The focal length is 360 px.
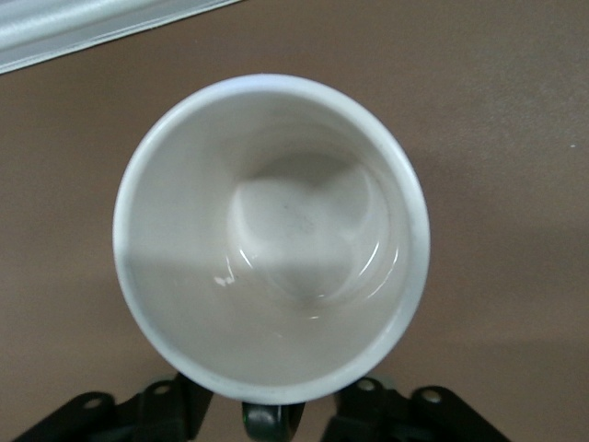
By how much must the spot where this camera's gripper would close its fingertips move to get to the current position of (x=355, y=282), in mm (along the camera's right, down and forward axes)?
(39, -31, 8)

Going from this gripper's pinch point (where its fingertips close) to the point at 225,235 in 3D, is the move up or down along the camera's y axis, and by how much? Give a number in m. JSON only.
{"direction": "up", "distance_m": 0.053}

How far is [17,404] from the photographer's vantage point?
0.740 ft

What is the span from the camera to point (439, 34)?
0.555ft

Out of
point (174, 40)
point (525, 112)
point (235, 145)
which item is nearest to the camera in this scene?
point (235, 145)

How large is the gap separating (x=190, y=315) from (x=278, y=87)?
0.271 feet

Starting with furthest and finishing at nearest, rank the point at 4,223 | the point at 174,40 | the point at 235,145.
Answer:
the point at 4,223 > the point at 174,40 > the point at 235,145

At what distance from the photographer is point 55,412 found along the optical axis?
0.10 meters

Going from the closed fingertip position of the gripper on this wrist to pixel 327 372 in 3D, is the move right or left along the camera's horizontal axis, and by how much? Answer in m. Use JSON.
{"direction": "right", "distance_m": 0.020}

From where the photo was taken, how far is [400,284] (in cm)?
9.8

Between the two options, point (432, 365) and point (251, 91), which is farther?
point (432, 365)

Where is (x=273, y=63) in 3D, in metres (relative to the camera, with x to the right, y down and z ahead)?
(-0.012, -0.083, 0.185)

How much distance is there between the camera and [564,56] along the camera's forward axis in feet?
0.52

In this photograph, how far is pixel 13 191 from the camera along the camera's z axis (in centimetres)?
22.0

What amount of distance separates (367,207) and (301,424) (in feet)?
0.40

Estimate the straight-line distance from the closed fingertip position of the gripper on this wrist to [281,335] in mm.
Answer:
23

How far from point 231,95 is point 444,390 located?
10.8 centimetres

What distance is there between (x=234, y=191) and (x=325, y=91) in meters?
0.09

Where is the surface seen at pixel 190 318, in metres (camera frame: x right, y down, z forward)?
(-0.037, 0.034, 0.126)

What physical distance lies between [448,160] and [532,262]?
0.202ft

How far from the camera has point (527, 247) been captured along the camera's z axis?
0.17m

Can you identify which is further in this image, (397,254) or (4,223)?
(4,223)

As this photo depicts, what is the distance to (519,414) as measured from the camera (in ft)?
0.55

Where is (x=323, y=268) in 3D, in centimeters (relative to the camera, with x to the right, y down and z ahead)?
(1.3, 2.3, 17.7)

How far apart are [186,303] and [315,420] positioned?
10.8cm

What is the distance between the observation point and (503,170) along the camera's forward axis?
166 millimetres

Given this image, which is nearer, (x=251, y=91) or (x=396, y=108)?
(x=251, y=91)
